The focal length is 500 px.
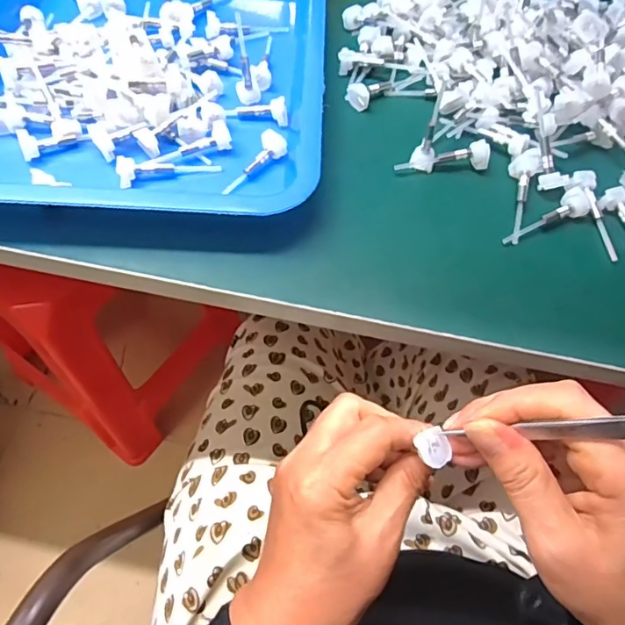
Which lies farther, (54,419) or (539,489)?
(54,419)

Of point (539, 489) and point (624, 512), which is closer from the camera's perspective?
point (624, 512)

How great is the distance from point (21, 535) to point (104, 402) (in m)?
0.35

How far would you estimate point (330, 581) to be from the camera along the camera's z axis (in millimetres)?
225

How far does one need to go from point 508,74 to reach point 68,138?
32.8 cm

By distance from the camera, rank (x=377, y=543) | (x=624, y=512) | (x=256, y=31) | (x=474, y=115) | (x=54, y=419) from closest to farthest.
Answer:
1. (x=624, y=512)
2. (x=377, y=543)
3. (x=474, y=115)
4. (x=256, y=31)
5. (x=54, y=419)

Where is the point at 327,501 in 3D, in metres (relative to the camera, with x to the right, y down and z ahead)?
(0.007, 0.086, 0.228)

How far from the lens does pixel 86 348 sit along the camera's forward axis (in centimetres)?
67.6

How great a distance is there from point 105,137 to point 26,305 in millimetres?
354

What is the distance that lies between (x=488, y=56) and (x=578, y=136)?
0.10 metres

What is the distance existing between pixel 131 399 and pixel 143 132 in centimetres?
59.9

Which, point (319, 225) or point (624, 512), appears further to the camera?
point (319, 225)

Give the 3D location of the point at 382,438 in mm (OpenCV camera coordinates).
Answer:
(34, 61, 244)

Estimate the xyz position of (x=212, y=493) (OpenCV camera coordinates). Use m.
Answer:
(-0.089, 0.163, 0.452)

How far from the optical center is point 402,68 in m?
0.41

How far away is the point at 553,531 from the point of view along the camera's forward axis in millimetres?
205

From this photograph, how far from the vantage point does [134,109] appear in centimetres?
34.7

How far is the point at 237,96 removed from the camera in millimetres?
385

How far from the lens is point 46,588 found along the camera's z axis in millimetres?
357

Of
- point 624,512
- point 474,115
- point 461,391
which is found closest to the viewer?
point 624,512

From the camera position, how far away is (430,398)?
0.58 meters

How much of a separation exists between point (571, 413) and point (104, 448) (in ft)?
3.15

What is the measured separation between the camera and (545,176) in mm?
346
